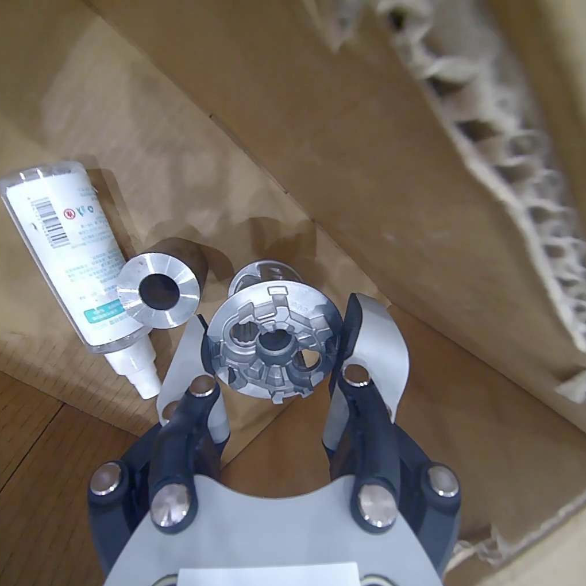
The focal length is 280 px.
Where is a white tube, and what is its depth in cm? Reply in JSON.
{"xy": [71, 242], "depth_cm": 12.8}
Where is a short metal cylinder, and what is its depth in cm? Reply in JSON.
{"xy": [158, 290], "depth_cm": 13.9}
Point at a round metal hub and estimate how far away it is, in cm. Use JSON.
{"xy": [272, 351], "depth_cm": 10.5}
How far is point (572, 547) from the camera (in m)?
0.08
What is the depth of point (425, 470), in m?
0.07
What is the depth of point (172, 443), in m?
0.07
